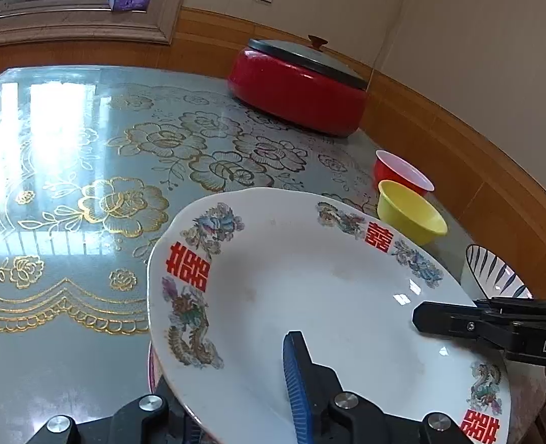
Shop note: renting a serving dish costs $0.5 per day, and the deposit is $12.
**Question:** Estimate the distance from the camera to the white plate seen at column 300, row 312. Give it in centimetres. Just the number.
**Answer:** 16.1

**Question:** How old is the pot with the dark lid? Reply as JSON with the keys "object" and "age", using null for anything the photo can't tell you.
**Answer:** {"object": "pot with the dark lid", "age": null}

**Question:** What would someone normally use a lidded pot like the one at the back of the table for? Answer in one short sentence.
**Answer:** It is normally used for cooking food such as soups or stews.

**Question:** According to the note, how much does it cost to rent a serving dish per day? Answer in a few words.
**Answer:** $0.5 per day

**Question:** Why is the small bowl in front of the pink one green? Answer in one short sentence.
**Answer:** The small bowl in front of the pink one is actually yellow, not green.

